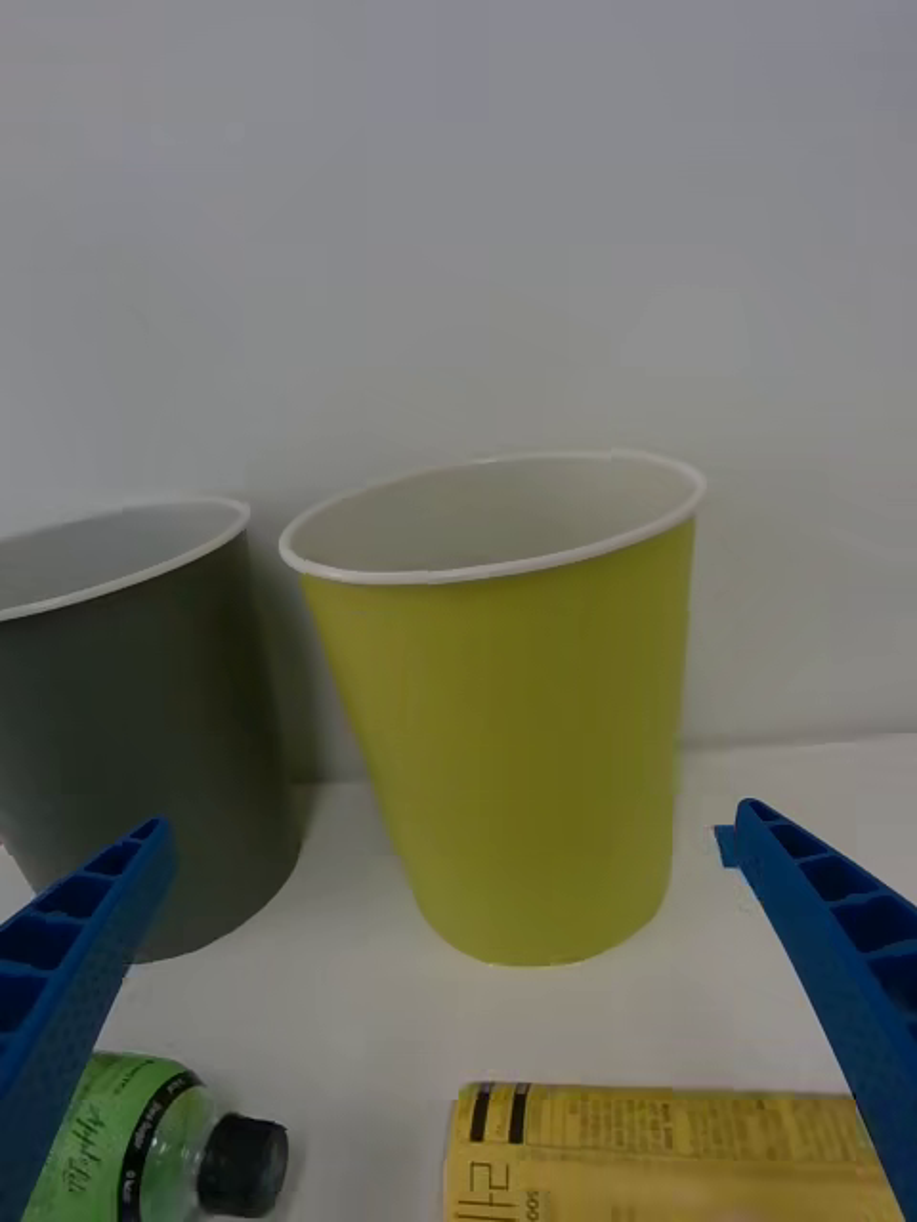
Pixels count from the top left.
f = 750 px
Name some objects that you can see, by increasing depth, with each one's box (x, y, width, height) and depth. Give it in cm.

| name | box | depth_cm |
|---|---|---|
| yellow box | [443, 1085, 459, 137] | 24.5 |
| green plastic bottle | [23, 1054, 265, 168] | 27.7 |
| yellow-green bin | [281, 451, 424, 513] | 29.6 |
| dark gray bin | [0, 498, 300, 459] | 36.2 |

